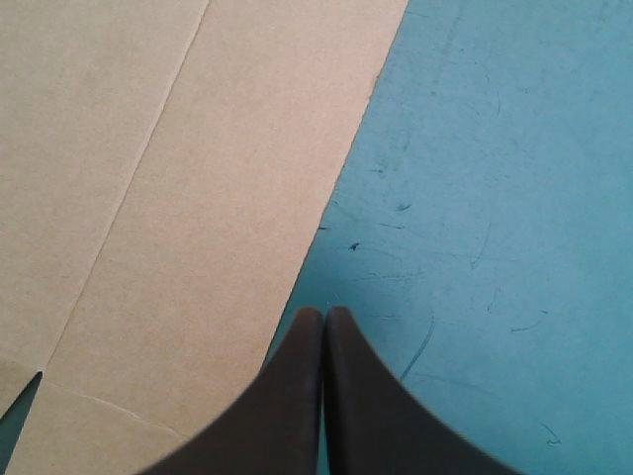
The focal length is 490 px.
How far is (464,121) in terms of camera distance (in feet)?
0.844

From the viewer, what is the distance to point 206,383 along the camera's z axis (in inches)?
9.56

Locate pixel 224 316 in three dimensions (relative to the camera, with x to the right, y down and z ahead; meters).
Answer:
(-0.046, 0.051, 0.245)

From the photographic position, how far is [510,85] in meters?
0.259

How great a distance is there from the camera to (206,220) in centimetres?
24.9

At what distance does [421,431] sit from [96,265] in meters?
0.215

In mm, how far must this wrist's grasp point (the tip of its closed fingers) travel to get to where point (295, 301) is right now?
129

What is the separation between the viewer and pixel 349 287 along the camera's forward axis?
251 mm

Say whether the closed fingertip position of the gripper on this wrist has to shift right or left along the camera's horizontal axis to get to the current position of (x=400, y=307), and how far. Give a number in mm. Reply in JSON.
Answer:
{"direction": "right", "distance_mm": 42}

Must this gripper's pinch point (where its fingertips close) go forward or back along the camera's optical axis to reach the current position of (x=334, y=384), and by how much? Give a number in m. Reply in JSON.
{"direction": "back", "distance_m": 0.035}

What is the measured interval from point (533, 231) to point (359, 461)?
8.73 inches

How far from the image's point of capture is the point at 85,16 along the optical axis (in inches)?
10.04

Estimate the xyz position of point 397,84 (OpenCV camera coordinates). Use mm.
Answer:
(43, -68, 258)

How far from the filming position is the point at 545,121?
25.8 cm

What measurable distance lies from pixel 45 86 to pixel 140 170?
0.213 ft

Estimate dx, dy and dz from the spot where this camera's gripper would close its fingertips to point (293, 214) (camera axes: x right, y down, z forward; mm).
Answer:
(-13, -32, 128)

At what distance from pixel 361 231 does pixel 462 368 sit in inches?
3.38

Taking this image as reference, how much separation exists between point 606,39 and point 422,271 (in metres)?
0.158

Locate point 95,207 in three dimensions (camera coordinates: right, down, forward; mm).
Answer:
(-111, -4, 247)

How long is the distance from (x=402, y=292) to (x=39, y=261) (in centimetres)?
18.3

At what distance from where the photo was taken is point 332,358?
0.094m

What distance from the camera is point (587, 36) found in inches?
10.28
